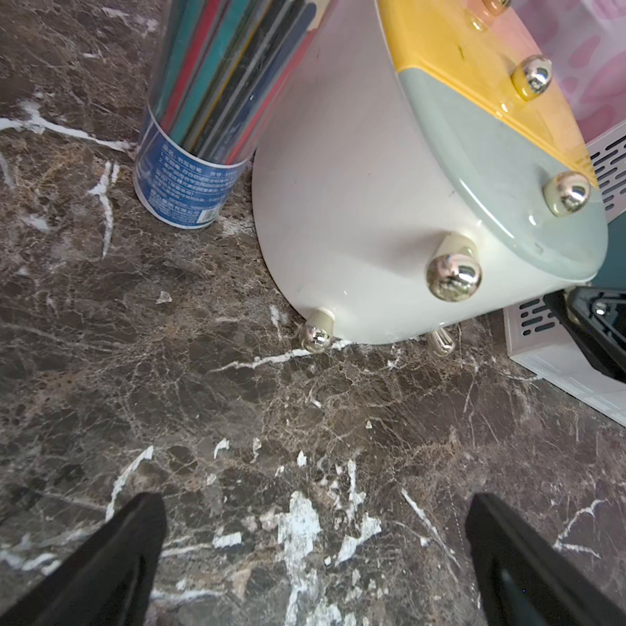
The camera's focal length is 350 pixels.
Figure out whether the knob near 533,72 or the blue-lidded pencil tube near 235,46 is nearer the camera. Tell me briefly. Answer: Should be the blue-lidded pencil tube.
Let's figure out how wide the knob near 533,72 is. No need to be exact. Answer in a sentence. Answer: My estimate is 24 mm.
